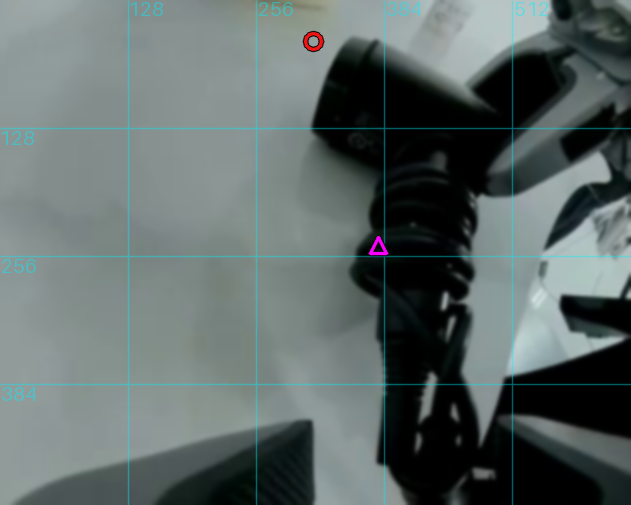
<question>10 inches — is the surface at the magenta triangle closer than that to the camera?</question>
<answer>yes</answer>
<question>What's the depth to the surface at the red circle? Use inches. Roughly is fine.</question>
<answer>11</answer>
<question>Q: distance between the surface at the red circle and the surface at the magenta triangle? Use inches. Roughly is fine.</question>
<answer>11</answer>
